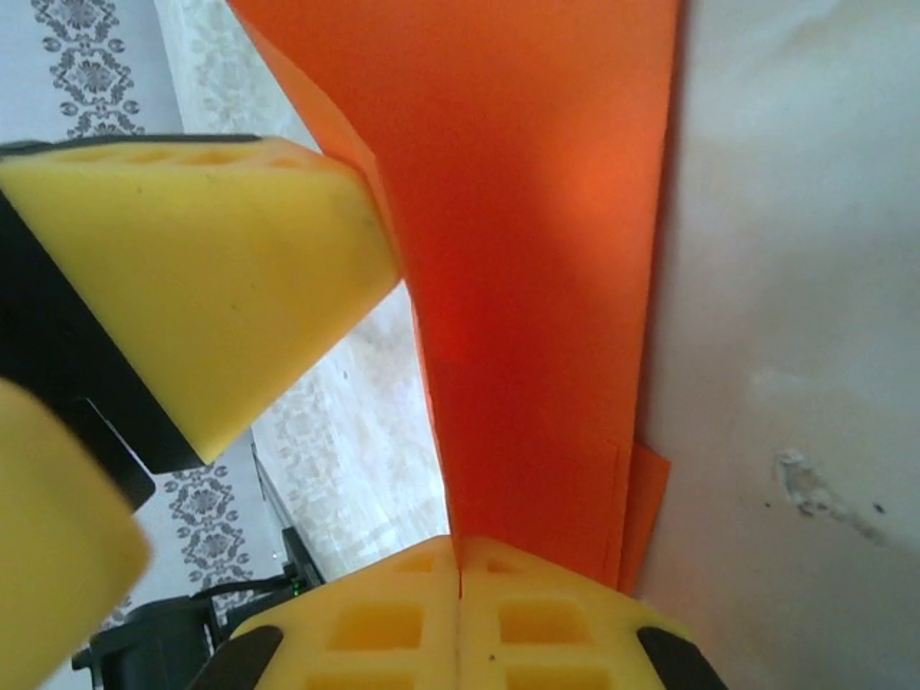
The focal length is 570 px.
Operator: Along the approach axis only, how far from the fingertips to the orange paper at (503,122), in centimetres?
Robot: 0.6 centimetres
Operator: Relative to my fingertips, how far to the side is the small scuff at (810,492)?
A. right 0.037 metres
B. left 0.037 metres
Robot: A
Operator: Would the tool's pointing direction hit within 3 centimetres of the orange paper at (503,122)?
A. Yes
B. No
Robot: B
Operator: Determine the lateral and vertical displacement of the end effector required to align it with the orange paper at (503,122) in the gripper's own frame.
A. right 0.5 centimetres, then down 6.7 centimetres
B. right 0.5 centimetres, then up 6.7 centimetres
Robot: B
